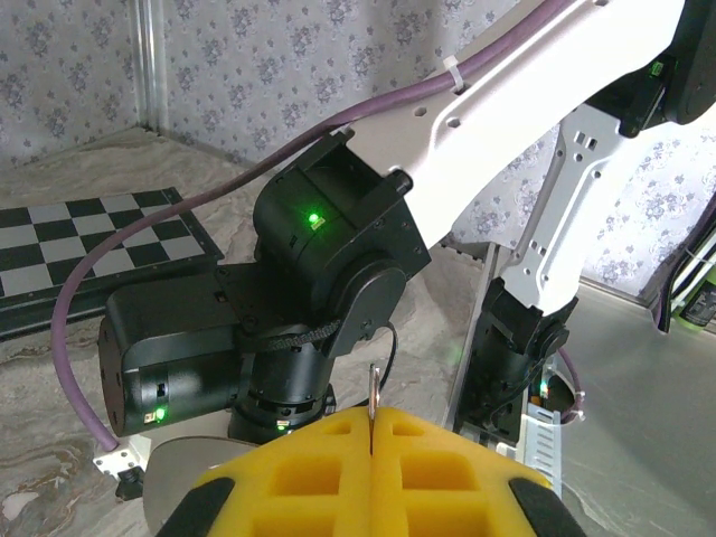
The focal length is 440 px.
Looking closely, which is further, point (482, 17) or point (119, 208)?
point (482, 17)

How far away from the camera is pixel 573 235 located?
0.371 m

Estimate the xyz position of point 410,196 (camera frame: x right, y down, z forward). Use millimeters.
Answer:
(21, -33, 201)

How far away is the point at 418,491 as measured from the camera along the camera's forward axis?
0.201 ft

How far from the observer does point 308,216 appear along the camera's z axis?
204 mm

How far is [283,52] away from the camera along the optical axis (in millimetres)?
764

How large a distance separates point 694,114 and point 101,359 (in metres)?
0.380

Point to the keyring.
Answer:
(375, 387)

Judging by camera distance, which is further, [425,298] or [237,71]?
[237,71]

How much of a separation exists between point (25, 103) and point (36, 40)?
95 mm

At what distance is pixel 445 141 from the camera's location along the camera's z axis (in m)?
0.200

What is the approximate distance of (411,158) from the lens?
0.199 meters

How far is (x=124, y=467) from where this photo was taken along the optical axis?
0.823ft

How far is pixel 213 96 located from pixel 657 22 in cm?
79.9

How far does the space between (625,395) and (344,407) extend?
0.376 metres

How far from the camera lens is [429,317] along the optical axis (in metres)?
0.602

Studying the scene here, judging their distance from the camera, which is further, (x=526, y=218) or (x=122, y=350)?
(x=526, y=218)

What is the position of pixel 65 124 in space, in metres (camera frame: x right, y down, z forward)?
(-0.514, -0.249, 0.749)
